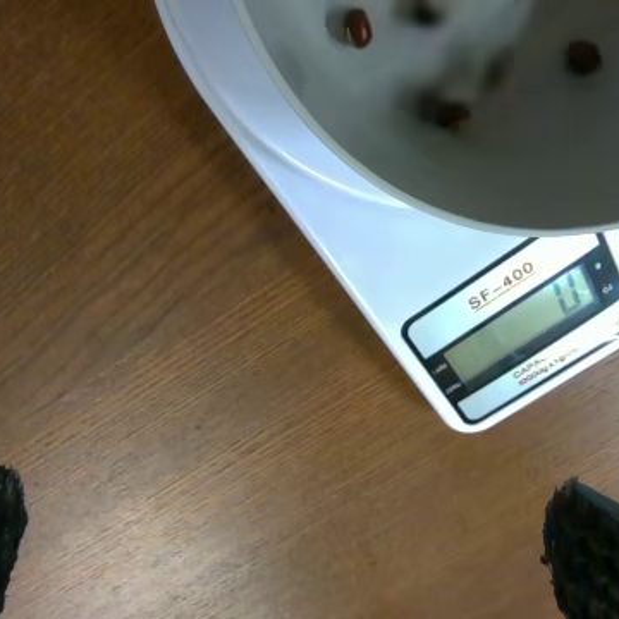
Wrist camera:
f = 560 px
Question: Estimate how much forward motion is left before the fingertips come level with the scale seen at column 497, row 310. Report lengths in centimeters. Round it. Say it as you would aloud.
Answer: nine centimetres

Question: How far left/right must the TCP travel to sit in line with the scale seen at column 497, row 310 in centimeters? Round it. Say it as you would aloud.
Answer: right seven centimetres

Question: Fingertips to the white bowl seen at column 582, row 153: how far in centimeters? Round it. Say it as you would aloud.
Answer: nine centimetres

